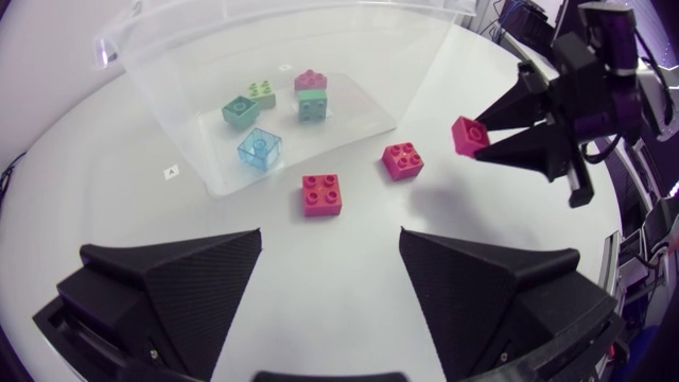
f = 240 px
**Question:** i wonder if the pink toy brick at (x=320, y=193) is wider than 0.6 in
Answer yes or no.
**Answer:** Yes.

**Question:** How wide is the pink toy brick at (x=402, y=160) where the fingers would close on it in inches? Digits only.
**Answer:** 1.4

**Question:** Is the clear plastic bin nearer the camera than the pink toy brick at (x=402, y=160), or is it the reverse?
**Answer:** clear plastic bin

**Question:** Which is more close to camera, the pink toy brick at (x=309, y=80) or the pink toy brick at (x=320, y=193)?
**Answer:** pink toy brick at (x=309, y=80)

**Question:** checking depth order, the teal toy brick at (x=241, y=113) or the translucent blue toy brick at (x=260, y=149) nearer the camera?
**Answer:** teal toy brick

